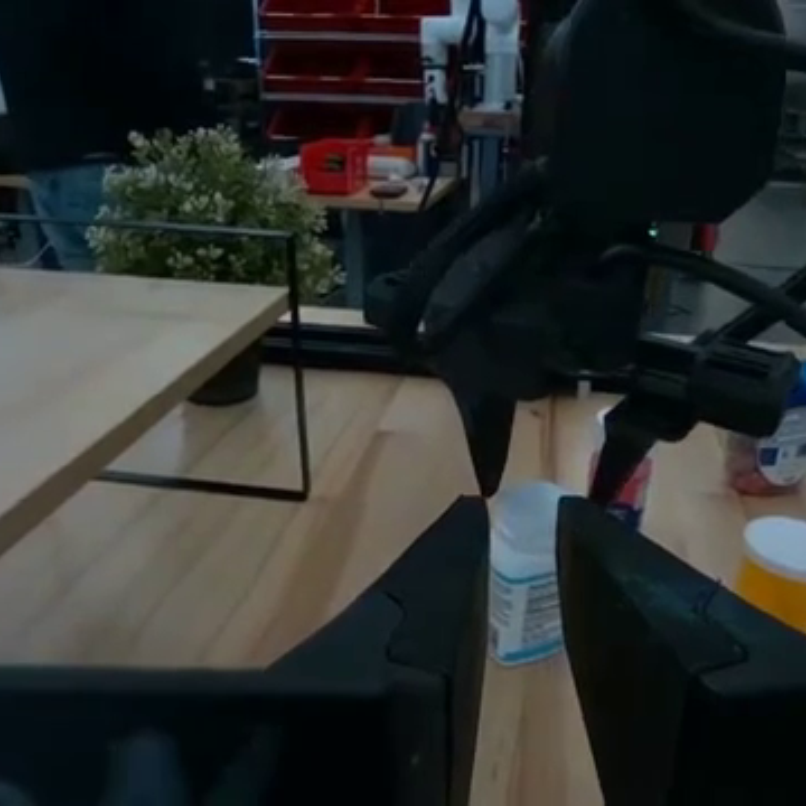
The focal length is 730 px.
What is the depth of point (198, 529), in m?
0.457
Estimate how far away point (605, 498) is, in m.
0.316
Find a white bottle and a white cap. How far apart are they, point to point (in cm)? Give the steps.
White bottle: at (525, 619), depth ≈ 34.7 cm
White cap: at (793, 549), depth ≈ 35.1 cm
Difference in the image plane ≈ 13.5 cm
Depth difference = 35.1 − 34.7 = 0.4 cm
Total distance = √(difference in the image plane² + depth difference²) = √(13.5² + 0.4²) = 13.5 cm
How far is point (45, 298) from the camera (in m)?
0.392
